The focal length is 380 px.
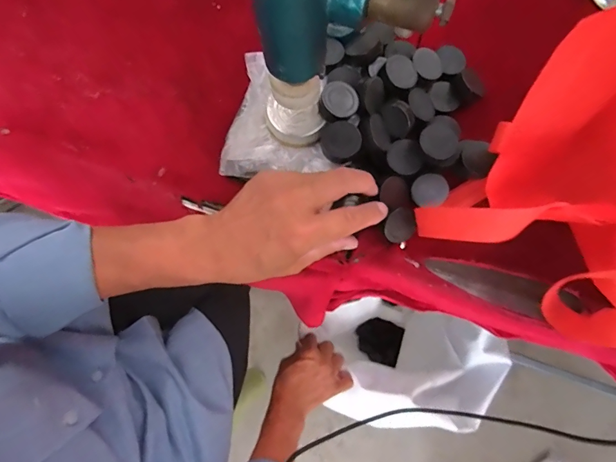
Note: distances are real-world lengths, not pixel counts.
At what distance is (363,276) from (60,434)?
279 millimetres

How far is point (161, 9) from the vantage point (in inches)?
16.59

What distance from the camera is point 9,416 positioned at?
259mm

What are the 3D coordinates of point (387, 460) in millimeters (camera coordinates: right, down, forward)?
(195, 562, 933)

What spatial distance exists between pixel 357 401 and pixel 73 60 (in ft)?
1.895

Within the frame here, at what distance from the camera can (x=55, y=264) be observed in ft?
0.934

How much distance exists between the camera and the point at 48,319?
301mm

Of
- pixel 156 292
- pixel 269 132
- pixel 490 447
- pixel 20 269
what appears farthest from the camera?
pixel 490 447

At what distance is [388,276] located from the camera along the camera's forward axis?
1.162 feet

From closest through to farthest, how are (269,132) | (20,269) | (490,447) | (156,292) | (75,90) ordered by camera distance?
(20,269), (269,132), (75,90), (156,292), (490,447)

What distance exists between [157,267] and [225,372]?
0.228 meters

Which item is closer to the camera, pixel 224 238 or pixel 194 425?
pixel 224 238

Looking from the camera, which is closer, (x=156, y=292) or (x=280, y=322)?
(x=156, y=292)

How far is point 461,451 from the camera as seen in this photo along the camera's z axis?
91.6 cm

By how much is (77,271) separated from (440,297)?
31.3 centimetres

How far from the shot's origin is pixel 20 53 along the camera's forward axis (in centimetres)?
41.5

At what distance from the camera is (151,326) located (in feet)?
1.475

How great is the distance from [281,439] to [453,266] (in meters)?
0.313

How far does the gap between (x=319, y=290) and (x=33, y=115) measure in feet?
1.132

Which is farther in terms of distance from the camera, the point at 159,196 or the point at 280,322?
the point at 280,322

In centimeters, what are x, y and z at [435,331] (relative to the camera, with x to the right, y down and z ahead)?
(26.0, 20.6, 77.7)

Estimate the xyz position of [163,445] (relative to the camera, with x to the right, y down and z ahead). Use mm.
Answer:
(-148, 219, 388)

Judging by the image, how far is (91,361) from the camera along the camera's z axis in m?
0.382
